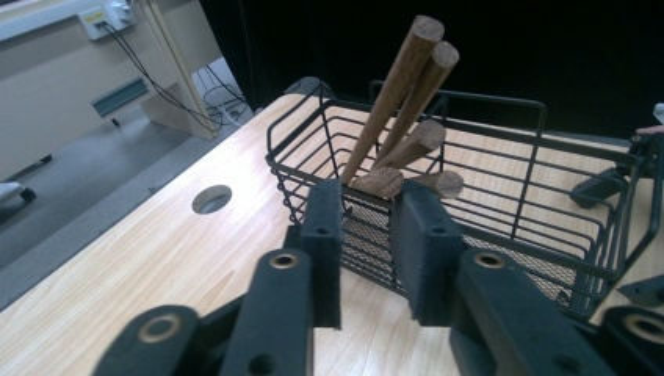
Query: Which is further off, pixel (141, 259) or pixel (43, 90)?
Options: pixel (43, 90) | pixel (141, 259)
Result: pixel (43, 90)
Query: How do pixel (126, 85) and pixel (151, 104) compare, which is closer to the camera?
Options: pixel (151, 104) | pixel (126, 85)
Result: pixel (126, 85)
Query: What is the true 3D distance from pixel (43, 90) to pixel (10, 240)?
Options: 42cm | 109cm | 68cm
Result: 68cm
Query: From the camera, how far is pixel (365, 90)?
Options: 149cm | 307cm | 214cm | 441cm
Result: 149cm
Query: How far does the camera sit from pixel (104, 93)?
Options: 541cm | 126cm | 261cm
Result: 126cm
